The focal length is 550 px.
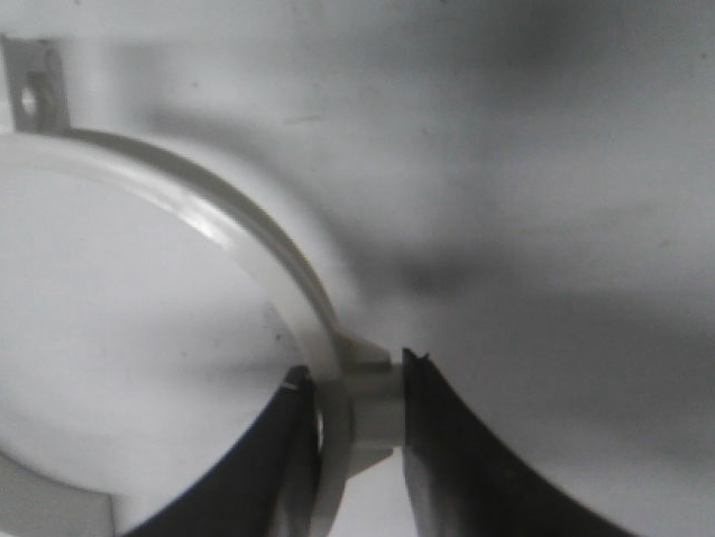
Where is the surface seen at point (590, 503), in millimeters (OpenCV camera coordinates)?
(67, 68, 163)

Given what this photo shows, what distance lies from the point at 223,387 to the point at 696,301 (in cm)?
12.9

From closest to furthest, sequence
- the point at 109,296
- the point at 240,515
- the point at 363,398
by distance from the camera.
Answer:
the point at 240,515
the point at 363,398
the point at 109,296

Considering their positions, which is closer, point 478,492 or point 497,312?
point 478,492

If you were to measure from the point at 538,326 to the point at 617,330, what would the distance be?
0.020 meters

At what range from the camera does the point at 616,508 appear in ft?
0.533

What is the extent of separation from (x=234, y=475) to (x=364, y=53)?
99 millimetres

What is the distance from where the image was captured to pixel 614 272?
142mm

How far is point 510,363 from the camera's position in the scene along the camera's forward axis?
0.152 metres

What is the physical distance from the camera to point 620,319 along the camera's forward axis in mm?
146

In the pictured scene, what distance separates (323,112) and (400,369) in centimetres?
6.5

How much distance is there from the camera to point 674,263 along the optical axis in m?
0.140

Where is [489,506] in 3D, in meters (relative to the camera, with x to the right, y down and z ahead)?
(0.016, 0.028, 0.067)

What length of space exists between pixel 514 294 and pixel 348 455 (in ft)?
0.207

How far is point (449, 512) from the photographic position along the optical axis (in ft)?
0.239

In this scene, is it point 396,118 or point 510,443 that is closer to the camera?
point 396,118

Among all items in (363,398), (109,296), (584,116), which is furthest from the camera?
(109,296)

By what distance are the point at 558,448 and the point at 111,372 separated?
130 millimetres

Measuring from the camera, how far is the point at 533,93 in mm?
131

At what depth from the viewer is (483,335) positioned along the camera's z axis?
0.150m

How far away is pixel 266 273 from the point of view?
10.3cm

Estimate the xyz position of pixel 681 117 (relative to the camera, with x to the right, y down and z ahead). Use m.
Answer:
(0.076, -0.035, 0.130)
